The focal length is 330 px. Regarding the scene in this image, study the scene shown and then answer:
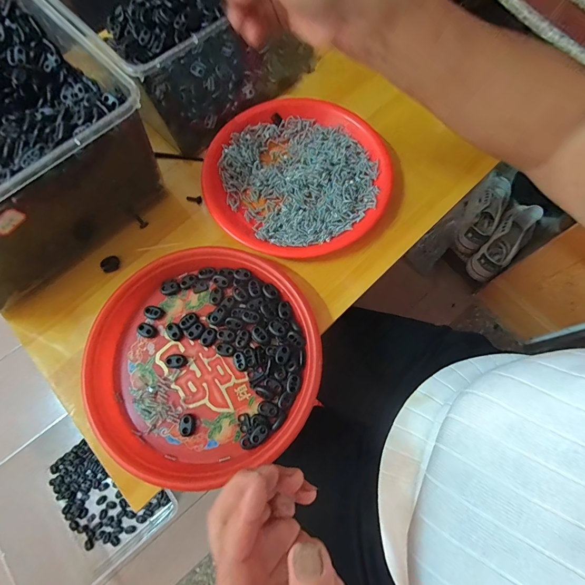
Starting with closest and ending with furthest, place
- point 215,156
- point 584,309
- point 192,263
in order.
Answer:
point 192,263 → point 215,156 → point 584,309

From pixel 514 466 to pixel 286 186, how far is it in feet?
1.148

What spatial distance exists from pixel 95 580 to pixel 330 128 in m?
0.975

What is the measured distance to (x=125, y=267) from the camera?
406mm

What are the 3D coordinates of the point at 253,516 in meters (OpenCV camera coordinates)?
(-0.021, 0.121, 0.178)

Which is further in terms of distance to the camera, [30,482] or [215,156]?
[30,482]

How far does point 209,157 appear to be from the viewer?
1.371ft

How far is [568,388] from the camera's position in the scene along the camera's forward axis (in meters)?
0.198

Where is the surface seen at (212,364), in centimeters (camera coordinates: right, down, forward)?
(-8.7, 7.8, 35.7)

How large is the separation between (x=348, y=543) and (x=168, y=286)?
37.2 centimetres

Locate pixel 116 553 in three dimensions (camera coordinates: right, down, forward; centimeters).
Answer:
(-39.0, 57.8, 73.1)

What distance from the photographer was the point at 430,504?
22.4 cm

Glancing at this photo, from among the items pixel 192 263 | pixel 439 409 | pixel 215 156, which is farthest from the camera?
pixel 215 156

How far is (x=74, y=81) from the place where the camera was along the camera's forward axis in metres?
0.386

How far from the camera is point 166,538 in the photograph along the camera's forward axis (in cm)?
68.4

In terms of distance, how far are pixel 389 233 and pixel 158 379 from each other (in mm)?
310

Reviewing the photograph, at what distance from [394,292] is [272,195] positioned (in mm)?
623

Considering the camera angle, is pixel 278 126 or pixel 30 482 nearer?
pixel 278 126

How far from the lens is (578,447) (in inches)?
7.09

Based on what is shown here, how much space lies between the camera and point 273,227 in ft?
1.311

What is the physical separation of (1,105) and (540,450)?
2.009 feet

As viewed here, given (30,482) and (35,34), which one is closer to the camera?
(35,34)

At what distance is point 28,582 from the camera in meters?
0.643
